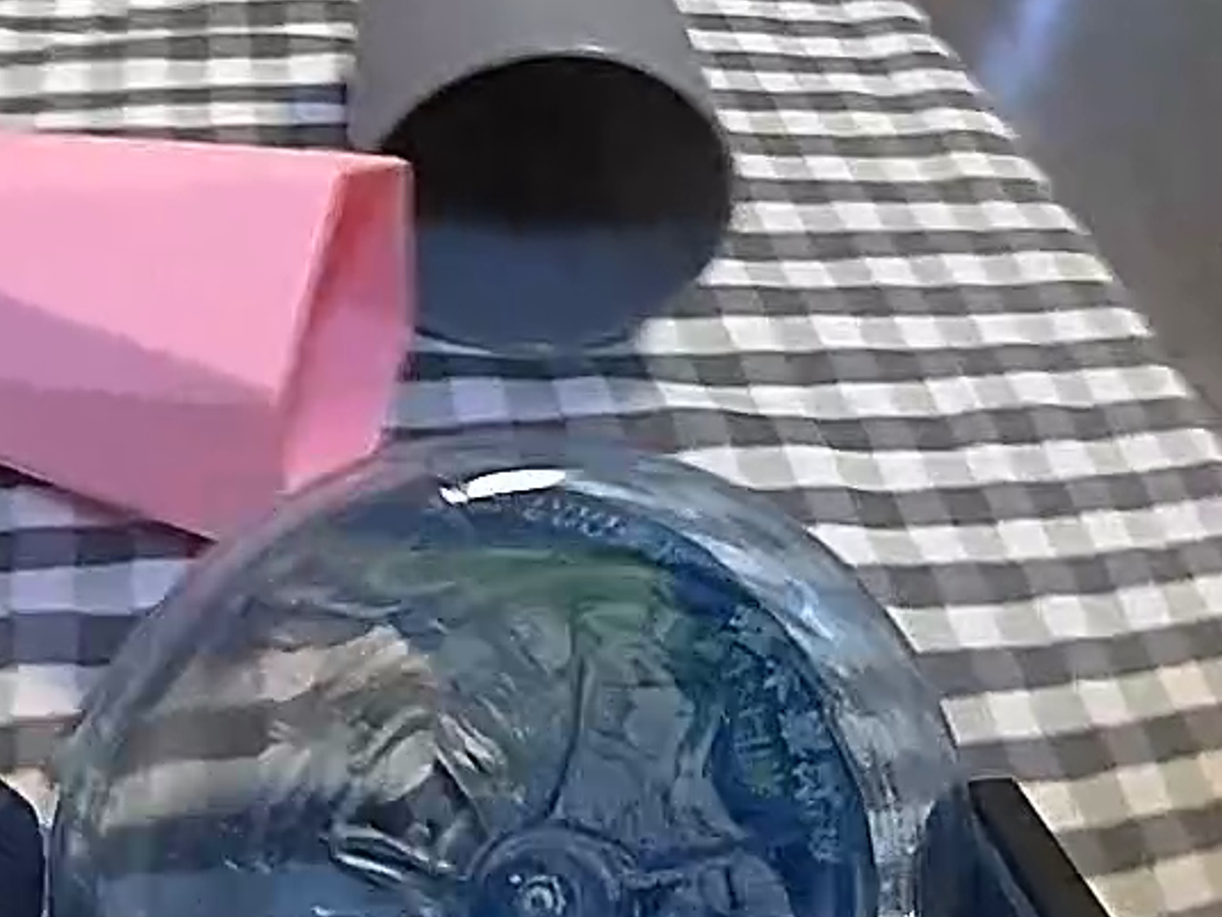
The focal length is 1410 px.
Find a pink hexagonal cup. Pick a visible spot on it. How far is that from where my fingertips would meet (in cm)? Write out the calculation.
Where the fingertips would meet: pixel (474, 795), depth ≈ 13.1 cm
Pink hexagonal cup: pixel (181, 334), depth ≈ 19.7 cm
Forward = object depth - fingertip depth = 19.7 - 13.1 = 6.6 cm
Right of the fingertips ≈ -4.2 cm
Down from the fingertips ≈ -4.8 cm
Straight-line distance = sqrt(forward^2 + right^2 + down^2) = sqrt(6.6^2 + (-4.2)^2 + (-4.8)^2) = 9.2 cm
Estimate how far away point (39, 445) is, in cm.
21.7
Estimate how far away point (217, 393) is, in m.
0.195
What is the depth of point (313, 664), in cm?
11.6
